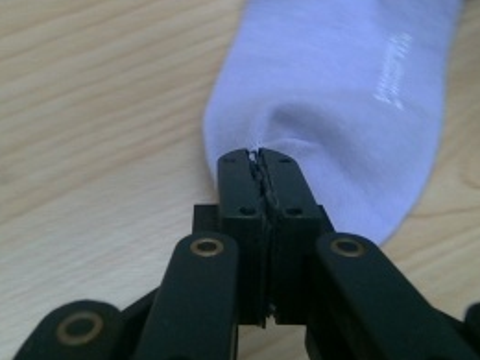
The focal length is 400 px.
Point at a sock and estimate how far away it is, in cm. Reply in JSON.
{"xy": [338, 78], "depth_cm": 13.2}
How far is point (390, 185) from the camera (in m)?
0.115
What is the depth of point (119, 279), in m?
0.125
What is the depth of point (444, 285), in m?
0.125
